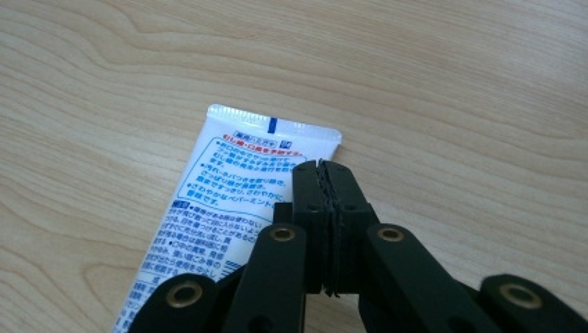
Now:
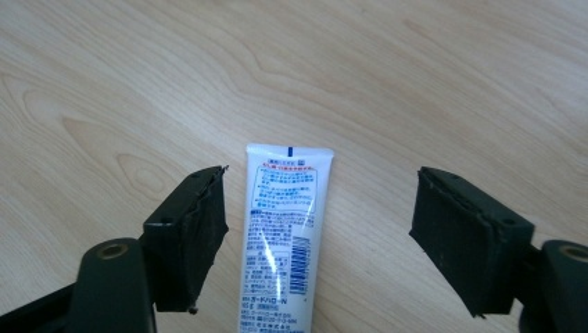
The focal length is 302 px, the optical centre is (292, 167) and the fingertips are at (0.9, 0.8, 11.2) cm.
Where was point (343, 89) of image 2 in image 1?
[255, 31]
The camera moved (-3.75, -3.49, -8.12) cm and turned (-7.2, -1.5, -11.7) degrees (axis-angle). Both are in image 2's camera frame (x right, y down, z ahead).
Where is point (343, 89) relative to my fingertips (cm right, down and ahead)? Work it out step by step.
Match in image 1: (255, 31)
Lens distortion: small
Without the rotation = (255, 31) rotated by (7.2, 1.5, 11.7) degrees = (295, -21)
Shift in y = -21 - 89 = -110 px
Pixels from centre = -21 - 167 = -188 px
Depth = (focal length * move down - pixels from centre * move ahead) / shift = (302 * (-3.49) - (-188) * (-8.12)) / (-110) = (-1053.98 - 1526.56) / (-110) = -2580.54 / (-110) = 23.5 cm
Right of the camera = (x - centre x) * depth / focal length = (343 - 292) * 23.5 / 302 = 4.0 cm
Down from the camera = (y - centre y) * depth / focal length = (89 - 167) * 23.5 / 302 = -6.1 cm
Offset = (right, down, depth) - fingertips = (4.0, -6.1, 23.5) - (0.9, 0.8, 11.2) = (3.1, -6.9, 12.3) cm
Would the fingertips close on that exact spot? no
